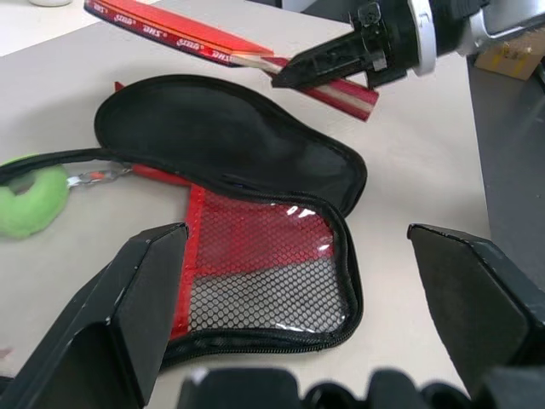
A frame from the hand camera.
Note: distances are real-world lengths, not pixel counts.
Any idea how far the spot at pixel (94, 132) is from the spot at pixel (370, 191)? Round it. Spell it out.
twenty-eight centimetres
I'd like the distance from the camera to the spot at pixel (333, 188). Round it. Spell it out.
thirty-one centimetres
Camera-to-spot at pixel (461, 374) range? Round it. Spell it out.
eight centimetres
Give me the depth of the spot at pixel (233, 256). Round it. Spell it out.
twenty-four centimetres
